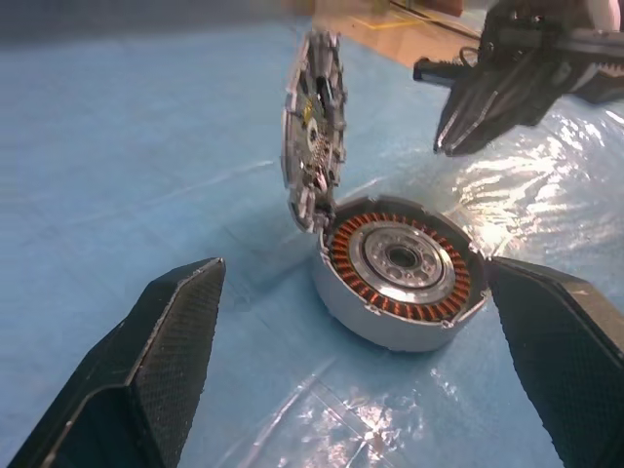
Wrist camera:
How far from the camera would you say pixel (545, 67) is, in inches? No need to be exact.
That's 8 in.
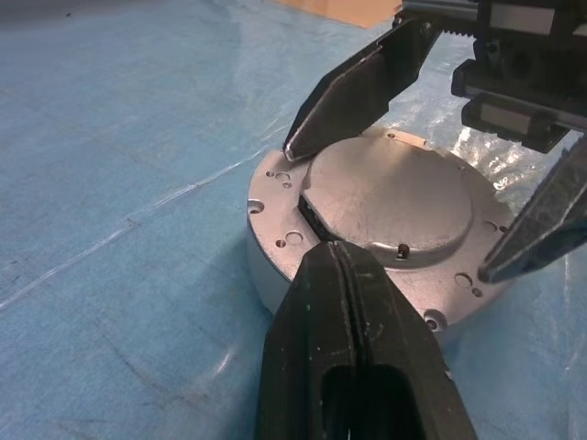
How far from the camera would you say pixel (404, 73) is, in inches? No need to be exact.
That's 6 in.
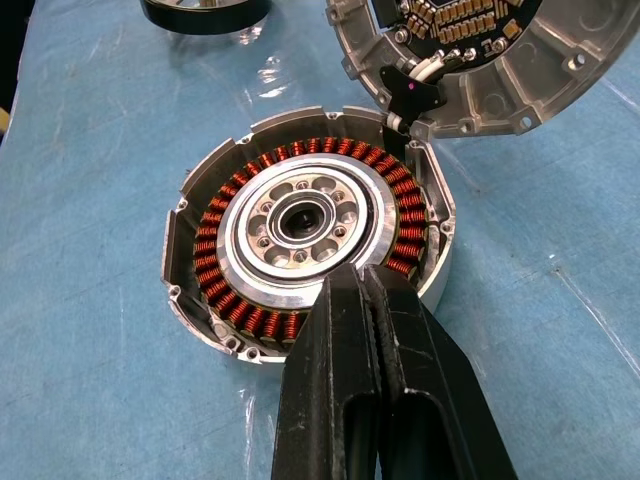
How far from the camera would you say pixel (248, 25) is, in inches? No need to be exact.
That's 10 in.
